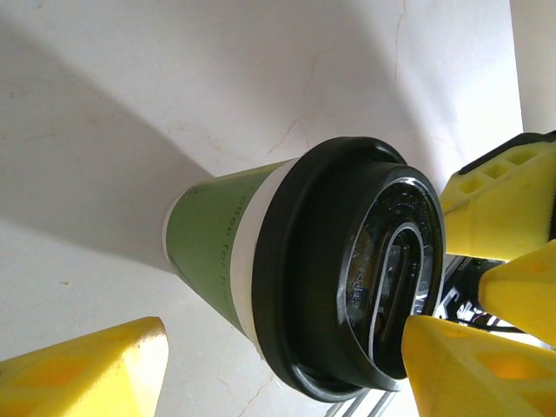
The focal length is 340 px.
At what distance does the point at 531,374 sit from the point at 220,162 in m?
0.177

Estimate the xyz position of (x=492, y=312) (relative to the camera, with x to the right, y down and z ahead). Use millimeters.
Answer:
(70, 34, 111)

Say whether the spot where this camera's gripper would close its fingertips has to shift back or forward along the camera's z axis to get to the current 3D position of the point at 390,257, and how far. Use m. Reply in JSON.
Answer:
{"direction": "forward", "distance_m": 0.022}

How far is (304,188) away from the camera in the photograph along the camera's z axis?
94 mm

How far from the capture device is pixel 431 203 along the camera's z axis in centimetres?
11.6

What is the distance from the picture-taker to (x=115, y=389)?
0.068 meters

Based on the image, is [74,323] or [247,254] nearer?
[247,254]

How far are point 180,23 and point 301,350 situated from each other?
0.181m

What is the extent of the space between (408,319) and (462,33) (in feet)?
1.385

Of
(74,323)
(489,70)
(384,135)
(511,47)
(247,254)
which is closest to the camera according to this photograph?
(247,254)

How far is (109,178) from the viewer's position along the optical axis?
17.1 centimetres

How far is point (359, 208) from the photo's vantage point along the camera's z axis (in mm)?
89

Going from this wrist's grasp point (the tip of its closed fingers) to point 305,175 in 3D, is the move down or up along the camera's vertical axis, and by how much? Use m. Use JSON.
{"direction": "up", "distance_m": 0.044}

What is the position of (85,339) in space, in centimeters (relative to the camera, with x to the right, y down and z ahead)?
(-4.4, 3.0, 7.8)

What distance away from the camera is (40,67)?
15.1 cm

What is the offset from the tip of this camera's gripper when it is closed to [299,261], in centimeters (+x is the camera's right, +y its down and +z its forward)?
(0.4, -2.1, -0.3)

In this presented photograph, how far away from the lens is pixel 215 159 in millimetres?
207

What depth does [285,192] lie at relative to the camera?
96 millimetres

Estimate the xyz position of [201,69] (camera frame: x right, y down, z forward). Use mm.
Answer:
(-45, -80, 198)

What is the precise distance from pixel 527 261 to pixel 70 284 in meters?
0.188

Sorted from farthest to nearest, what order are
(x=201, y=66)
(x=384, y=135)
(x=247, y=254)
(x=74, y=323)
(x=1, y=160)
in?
(x=384, y=135) > (x=201, y=66) > (x=74, y=323) > (x=1, y=160) > (x=247, y=254)

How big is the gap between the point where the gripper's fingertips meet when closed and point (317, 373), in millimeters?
18

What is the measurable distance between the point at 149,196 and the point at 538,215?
7.34 inches

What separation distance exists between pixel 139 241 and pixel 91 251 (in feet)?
0.076

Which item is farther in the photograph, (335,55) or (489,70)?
(489,70)

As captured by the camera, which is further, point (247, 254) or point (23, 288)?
point (23, 288)

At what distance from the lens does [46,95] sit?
15.3 cm
